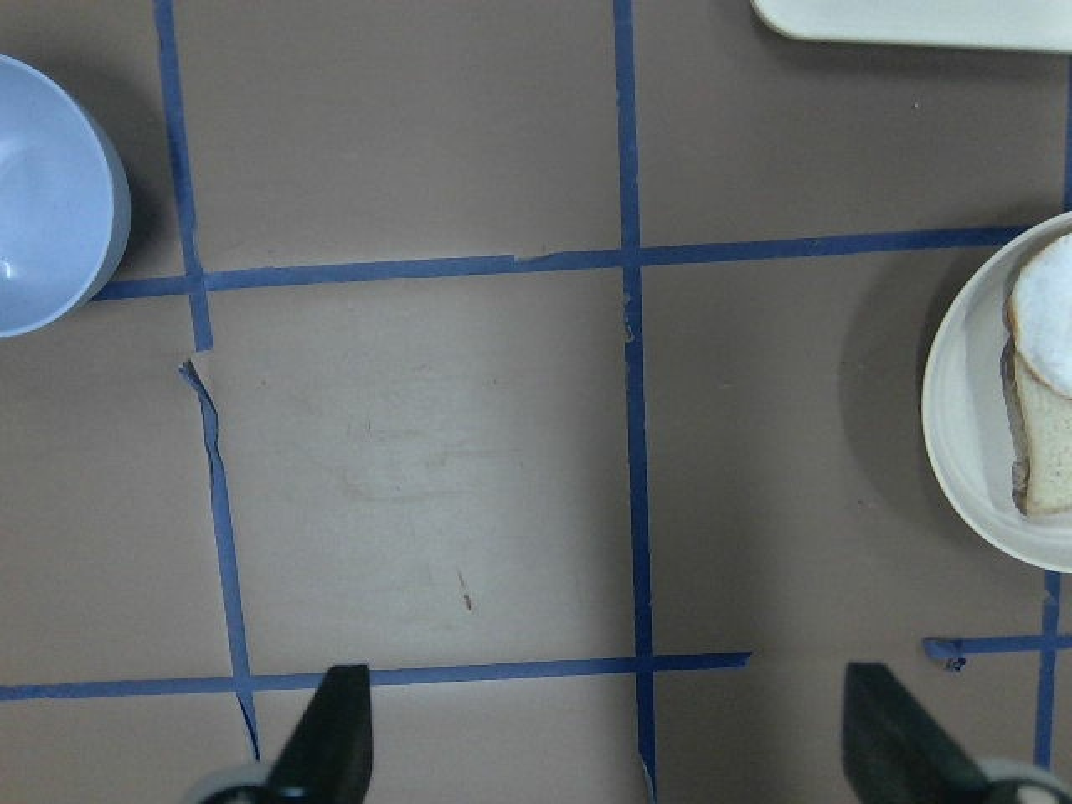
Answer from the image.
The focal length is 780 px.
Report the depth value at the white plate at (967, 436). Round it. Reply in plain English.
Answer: 43 cm.
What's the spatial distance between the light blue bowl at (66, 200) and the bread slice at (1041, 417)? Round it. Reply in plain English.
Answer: It comes to 54 cm.
